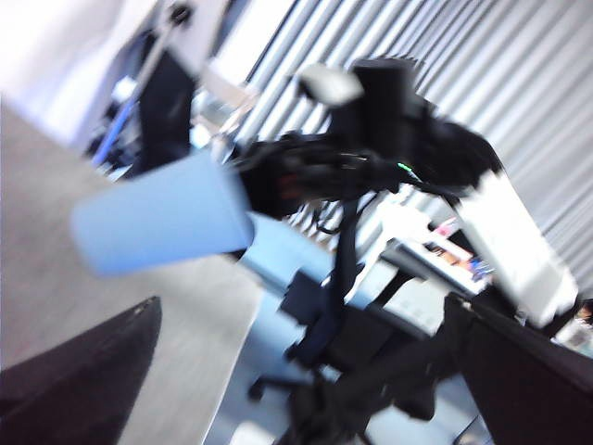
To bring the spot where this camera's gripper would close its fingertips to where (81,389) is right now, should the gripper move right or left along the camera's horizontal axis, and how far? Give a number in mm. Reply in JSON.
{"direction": "left", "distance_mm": 48}

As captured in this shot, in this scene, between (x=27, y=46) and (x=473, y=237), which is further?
(x=27, y=46)

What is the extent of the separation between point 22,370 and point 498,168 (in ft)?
1.576

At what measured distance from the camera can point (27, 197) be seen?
72.2 centimetres

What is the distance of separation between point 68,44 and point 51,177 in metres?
0.477

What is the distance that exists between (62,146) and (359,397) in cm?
79.4

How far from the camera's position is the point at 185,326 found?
0.703 meters

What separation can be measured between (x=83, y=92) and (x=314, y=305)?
1203 mm

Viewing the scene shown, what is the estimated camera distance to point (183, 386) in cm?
60.5

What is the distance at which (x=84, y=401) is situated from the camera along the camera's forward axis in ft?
0.304

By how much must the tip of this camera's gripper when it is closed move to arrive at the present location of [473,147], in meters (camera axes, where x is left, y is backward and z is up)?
(-0.181, -0.316, 0.107)

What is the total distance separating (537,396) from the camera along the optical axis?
0.090 m

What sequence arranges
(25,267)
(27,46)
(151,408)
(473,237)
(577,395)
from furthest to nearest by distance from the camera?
1. (27,46)
2. (25,267)
3. (151,408)
4. (473,237)
5. (577,395)

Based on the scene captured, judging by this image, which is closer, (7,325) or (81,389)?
(81,389)

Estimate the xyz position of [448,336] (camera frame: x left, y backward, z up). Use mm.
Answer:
(-45, -130, -35)

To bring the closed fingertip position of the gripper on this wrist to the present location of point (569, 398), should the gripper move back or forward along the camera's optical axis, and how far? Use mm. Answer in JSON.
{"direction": "back", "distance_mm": 52}

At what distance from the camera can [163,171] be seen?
0.967ft

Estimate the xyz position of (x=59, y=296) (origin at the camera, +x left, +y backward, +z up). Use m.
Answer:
(0.347, -0.602, -0.104)

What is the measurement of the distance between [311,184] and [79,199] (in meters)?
0.614

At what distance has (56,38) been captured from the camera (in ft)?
3.378

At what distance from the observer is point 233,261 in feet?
3.146

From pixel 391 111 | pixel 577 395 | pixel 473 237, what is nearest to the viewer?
pixel 577 395

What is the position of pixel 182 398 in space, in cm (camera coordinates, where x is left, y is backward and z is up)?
(16.8, -58.7, -24.3)

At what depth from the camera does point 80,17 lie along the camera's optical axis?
105.5cm

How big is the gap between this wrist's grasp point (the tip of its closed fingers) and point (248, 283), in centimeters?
81.5

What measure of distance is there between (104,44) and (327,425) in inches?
46.66

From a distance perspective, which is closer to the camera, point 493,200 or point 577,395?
point 577,395
